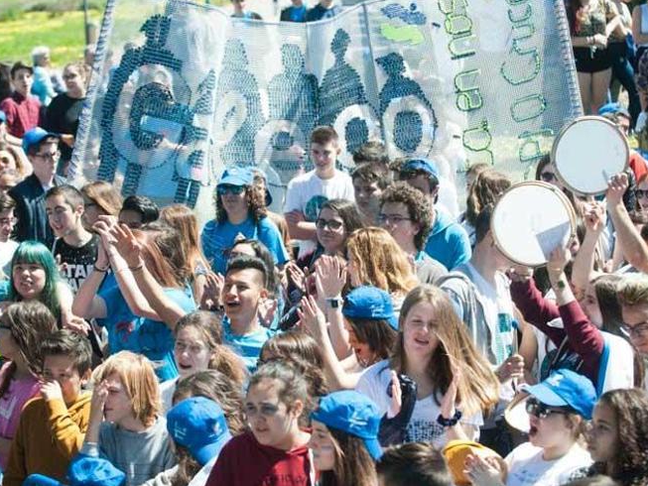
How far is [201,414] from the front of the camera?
1118 cm

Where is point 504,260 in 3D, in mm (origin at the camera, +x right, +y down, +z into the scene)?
(822, 79, 13974)

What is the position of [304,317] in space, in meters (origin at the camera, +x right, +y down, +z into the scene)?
(-0.08, 0.31, 12.85)

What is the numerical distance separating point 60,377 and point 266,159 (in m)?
9.86

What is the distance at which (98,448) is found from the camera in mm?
12114

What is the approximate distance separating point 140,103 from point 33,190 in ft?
4.00

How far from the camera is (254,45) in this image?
2295 cm

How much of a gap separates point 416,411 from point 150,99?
10.6 metres

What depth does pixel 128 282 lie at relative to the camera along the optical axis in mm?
15402

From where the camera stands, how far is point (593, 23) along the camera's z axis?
28959 mm

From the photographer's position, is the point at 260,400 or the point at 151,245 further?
the point at 151,245

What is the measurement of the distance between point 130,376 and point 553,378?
201 cm

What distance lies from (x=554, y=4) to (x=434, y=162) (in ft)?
4.74

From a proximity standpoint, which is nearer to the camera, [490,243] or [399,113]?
[490,243]

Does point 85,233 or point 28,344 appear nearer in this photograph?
point 28,344

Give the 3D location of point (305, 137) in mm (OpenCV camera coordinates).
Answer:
(-141, -792, 23000)

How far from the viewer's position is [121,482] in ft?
38.7

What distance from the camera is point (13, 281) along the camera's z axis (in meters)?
16.3

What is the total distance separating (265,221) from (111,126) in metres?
4.19

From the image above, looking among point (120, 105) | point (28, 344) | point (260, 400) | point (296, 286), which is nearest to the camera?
point (260, 400)

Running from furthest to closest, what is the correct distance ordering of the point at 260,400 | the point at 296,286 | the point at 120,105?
1. the point at 120,105
2. the point at 296,286
3. the point at 260,400

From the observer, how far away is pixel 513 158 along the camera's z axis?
21.9 metres

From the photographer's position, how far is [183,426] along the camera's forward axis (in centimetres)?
1117
